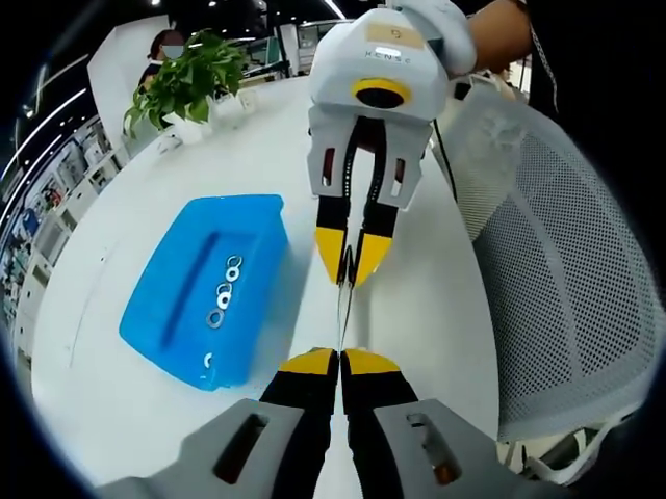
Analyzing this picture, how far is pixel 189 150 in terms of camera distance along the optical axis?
46.3 cm

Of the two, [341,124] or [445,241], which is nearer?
[341,124]

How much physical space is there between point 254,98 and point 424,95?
746 mm

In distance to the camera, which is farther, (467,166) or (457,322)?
(467,166)

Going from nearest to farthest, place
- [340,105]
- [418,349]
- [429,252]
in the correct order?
[340,105]
[418,349]
[429,252]

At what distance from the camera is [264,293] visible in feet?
0.58

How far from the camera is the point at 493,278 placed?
0.720 ft

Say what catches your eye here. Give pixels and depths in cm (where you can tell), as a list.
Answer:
- container (172, 313): 17.0 cm
- mesh chair (561, 260)
- tweezers (341, 309): 17.5 cm

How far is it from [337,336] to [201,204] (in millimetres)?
194

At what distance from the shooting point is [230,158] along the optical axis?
372 mm

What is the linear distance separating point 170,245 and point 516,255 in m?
0.37

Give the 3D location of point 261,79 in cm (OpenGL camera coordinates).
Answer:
(-103.0, 232.9, -217.1)

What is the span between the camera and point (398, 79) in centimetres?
6.8

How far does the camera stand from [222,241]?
0.23 meters

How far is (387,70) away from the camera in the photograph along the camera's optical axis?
0.07 m

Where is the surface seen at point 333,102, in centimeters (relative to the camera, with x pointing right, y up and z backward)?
(-0.2, 8.1, -10.0)

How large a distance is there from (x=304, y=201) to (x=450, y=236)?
17.6 centimetres

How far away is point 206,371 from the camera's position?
13.7cm
